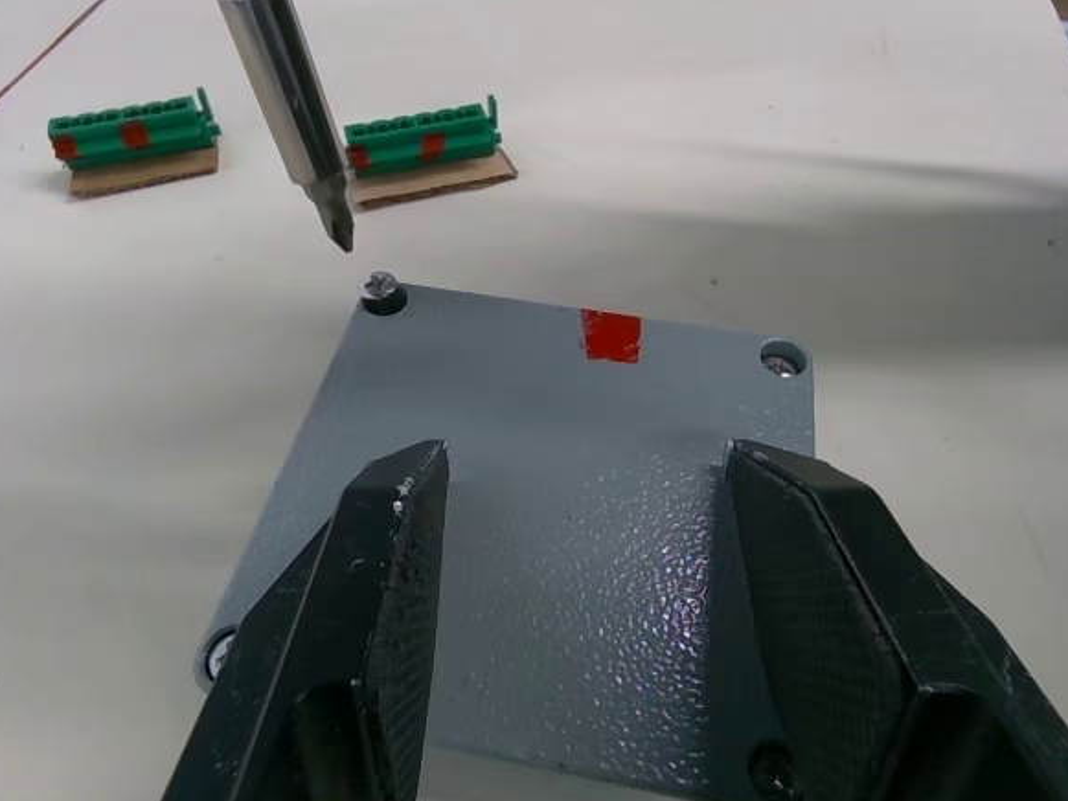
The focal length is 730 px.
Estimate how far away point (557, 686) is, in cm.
8.7
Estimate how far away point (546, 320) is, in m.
0.124
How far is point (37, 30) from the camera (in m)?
0.301
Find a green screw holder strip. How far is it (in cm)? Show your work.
Position in the image: (157, 127)
Opposite edges: (54, 148), (211, 116)
Size in the image = √((211 - 54)² + (148 - 116)²) = 160 px
Real size ≈ 4.8 cm
Distance from the camera = focal length × real size / size in the image = 730 × 4.8 / 160 = 21.9 cm
